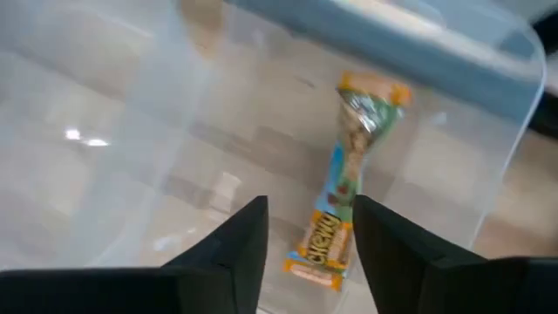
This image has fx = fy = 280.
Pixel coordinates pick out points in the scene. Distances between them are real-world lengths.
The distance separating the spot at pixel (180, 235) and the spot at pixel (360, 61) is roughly 6.7 in.
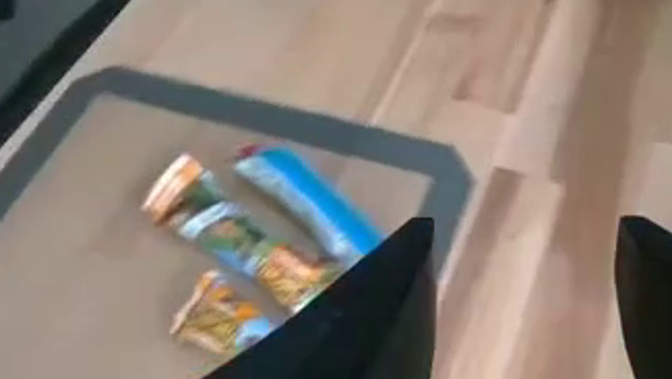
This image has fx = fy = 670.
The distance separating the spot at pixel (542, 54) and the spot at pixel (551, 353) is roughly 8.1 in.
